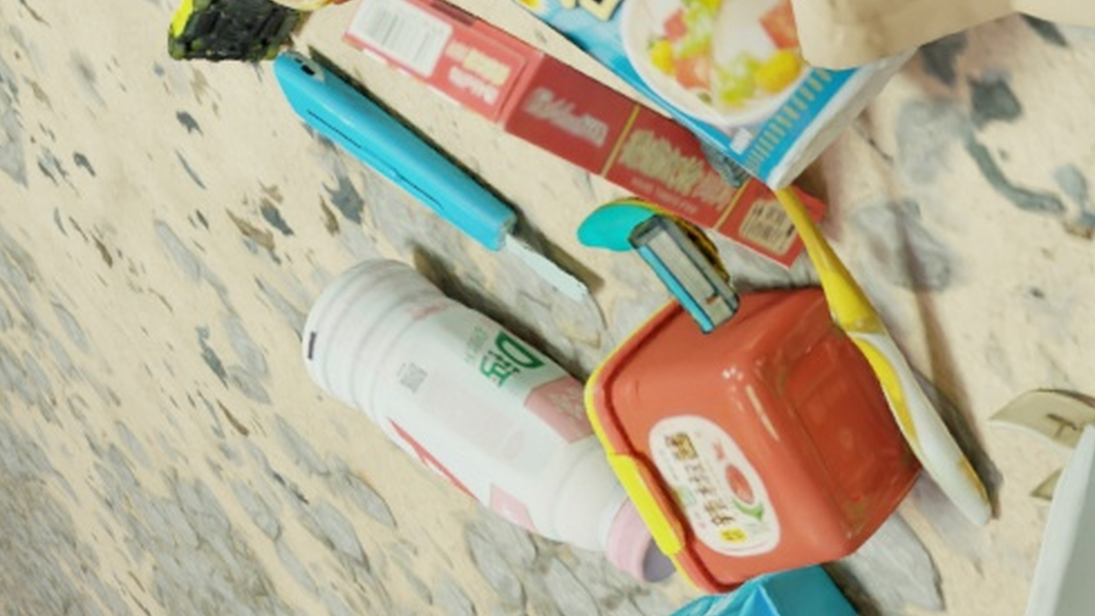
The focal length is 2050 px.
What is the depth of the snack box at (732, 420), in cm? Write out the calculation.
Edge pixels: (677, 303), (805, 567)
True size parallel to the image plane ≈ 9.8 cm
Size in pixels = √((805 - 677)² + (567 - 303)²) = 293 px
Distance = focal length × true size / size in pixels = 2050 × 9.8 / 293 = 68.6 cm
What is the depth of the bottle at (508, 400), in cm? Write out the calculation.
Edge pixels: (311, 306), (670, 569)
True size parallel to the image plane ≈ 18.9 cm
Size in pixels = √((670 - 311)² + (569 - 306)²) = 445 px
Distance = focal length × true size / size in pixels = 2050 × 18.9 / 445 = 87.1 cm
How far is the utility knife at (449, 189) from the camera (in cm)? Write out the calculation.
Edge pixels: (272, 63), (590, 295)
True size parallel to the image plane ≈ 16.3 cm
Size in pixels = √((590 - 272)² + (295 - 63)²) = 394 px
Distance = focal length × true size / size in pixels = 2050 × 16.3 / 394 = 84.8 cm
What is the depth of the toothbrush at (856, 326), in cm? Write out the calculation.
Edge pixels: (714, 146), (973, 520)
True size parallel to the image plane ≈ 13.9 cm
Size in pixels = √((973 - 714)² + (520 - 146)²) = 455 px
Distance = focal length × true size / size in pixels = 2050 × 13.9 / 455 = 62.6 cm
